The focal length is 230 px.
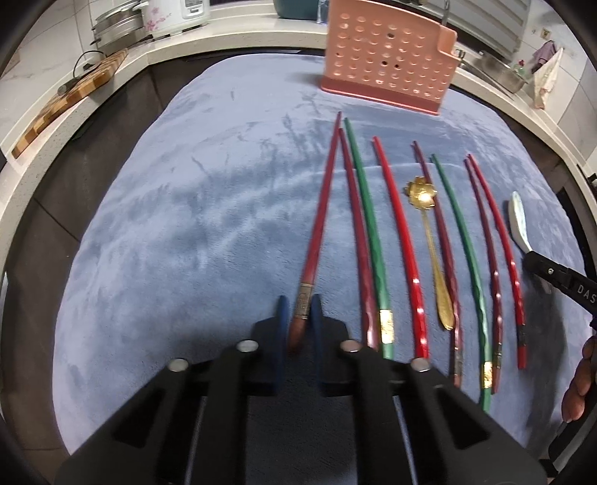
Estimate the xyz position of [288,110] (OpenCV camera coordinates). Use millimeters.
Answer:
(-11, -146, 224)

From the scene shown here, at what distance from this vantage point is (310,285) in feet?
0.423

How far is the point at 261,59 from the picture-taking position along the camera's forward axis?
0.338m

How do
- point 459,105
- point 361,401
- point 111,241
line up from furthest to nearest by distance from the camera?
1. point 459,105
2. point 111,241
3. point 361,401

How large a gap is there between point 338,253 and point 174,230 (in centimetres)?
11.2

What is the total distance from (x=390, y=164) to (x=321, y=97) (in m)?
0.137

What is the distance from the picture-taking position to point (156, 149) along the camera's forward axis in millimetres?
198

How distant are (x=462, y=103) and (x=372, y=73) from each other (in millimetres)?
264

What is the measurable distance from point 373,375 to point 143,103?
2.182 ft

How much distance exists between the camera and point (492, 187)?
186mm

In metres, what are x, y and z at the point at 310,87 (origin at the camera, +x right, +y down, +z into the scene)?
(0.017, -0.213, 0.264)

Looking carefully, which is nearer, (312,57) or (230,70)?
(230,70)

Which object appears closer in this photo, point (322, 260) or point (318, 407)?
point (318, 407)

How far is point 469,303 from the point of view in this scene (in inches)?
5.07

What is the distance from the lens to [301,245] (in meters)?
0.142

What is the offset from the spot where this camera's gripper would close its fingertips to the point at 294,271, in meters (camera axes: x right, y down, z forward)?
(-0.002, -0.018, 0.003)

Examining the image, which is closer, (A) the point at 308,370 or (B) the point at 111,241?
(A) the point at 308,370

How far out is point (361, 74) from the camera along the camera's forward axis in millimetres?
230

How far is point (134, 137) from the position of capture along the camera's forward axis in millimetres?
410

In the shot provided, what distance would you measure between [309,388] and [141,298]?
0.368 ft

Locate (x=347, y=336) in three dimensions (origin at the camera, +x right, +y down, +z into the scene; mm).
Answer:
(20, 39, 89)

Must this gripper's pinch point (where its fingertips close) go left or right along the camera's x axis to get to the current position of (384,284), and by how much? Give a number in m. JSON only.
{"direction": "right", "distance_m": 0.052}

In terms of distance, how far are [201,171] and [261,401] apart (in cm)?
17.1

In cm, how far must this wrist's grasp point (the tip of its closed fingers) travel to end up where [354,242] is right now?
5.2

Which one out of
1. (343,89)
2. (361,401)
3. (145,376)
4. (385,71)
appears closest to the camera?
(361,401)

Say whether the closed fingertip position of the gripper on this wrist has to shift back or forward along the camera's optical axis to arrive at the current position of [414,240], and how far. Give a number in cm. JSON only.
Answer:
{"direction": "forward", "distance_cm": 2.0}

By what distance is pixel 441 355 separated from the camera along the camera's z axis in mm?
112
